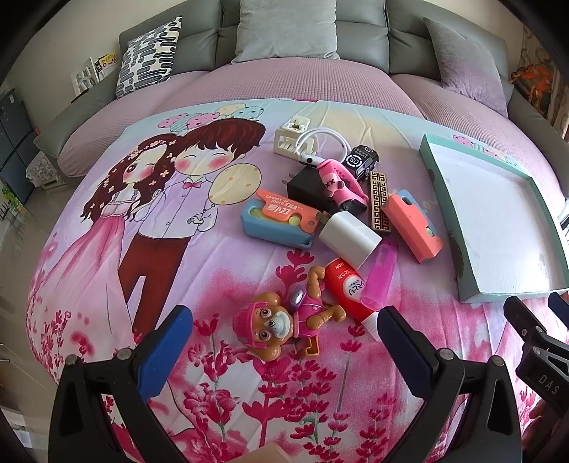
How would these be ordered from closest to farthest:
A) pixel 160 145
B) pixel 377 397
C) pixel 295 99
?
pixel 377 397 < pixel 160 145 < pixel 295 99

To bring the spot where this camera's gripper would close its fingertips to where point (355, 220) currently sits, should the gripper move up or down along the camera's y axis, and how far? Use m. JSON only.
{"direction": "up", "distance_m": 0.056}

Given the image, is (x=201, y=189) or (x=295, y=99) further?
(x=295, y=99)

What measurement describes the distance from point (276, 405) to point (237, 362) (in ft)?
0.14

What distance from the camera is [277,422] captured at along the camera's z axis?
4.66 inches

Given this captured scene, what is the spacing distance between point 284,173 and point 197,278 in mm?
150

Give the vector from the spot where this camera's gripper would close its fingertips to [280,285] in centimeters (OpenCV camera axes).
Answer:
(-0.2, -0.2, 4.8)

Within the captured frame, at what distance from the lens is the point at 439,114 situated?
0.39m

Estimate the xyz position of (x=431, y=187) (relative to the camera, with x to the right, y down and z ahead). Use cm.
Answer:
(18.8, -7.4, 22.5)

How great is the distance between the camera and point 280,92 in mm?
400

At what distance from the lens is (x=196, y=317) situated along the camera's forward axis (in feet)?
0.55

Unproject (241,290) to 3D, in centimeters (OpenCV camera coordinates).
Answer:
(-3.5, 3.7, 17.7)

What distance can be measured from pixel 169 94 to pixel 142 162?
1.694 ft

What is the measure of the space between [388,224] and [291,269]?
102 millimetres

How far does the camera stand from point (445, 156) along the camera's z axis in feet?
0.81

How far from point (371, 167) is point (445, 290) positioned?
159 millimetres

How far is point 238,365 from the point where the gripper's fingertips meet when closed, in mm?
66

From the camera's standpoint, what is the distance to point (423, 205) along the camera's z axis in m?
0.21

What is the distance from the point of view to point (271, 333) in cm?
13.1

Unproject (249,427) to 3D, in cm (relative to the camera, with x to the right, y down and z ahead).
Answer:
(-2.5, 13.1, 11.6)

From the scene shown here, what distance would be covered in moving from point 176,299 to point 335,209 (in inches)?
6.46

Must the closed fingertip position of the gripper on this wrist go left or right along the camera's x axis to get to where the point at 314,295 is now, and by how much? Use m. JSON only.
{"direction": "right", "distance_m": 0.023}

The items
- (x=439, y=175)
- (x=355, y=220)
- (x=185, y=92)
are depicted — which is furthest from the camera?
(x=185, y=92)

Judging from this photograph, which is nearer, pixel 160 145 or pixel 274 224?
pixel 274 224

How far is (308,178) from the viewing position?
0.21m

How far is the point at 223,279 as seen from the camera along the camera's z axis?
0.18m

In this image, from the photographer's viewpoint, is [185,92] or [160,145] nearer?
[160,145]
